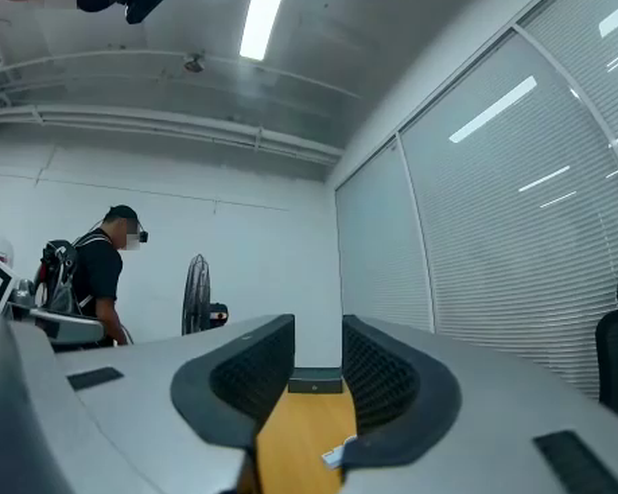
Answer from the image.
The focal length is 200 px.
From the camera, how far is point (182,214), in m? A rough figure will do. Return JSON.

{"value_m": 2.04}

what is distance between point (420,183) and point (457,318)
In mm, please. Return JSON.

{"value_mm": 878}

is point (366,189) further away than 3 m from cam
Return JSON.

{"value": false}

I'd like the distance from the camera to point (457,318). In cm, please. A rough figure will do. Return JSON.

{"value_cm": 96}

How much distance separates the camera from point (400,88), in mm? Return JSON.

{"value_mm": 1315}

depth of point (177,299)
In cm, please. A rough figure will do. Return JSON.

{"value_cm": 185}

